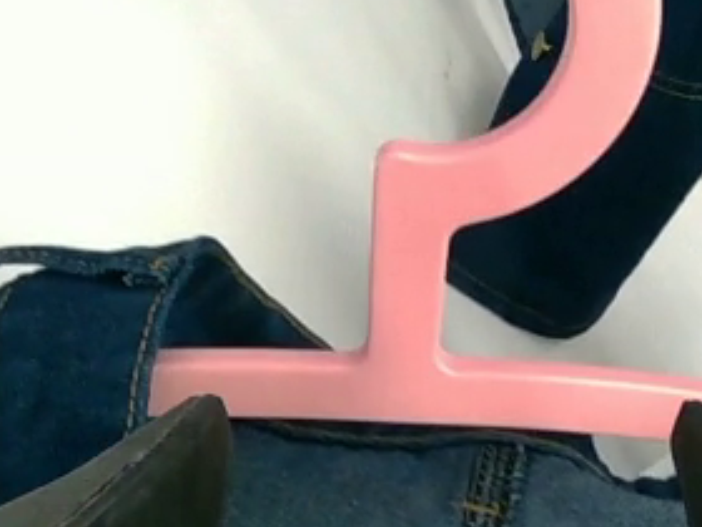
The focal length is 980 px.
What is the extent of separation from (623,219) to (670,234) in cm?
16.5

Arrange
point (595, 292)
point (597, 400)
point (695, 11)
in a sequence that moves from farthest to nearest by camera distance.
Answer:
point (595, 292) > point (695, 11) > point (597, 400)

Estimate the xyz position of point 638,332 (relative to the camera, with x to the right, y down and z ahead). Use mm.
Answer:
(193, 46, 638)

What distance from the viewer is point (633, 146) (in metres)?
0.507

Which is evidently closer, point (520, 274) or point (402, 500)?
point (402, 500)

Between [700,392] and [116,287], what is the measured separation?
0.131 m

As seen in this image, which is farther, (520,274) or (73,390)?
(520,274)

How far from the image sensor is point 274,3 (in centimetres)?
64.7

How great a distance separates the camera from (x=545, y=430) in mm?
215

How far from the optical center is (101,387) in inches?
8.21

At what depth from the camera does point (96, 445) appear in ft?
0.672

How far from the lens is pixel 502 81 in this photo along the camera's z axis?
26.88 inches

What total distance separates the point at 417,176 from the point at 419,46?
503mm

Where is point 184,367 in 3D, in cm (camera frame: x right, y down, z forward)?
(-3.5, 2.3, 21.6)

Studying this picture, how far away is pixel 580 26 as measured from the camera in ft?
0.555

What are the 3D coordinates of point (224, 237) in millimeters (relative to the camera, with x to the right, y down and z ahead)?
(-71, -14, 574)

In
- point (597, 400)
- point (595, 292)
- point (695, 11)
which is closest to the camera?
point (597, 400)

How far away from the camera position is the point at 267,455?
0.223 meters

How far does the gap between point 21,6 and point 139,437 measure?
51.3 centimetres

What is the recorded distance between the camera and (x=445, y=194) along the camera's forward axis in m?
0.188

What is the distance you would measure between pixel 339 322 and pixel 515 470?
0.364m

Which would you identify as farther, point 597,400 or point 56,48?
point 56,48
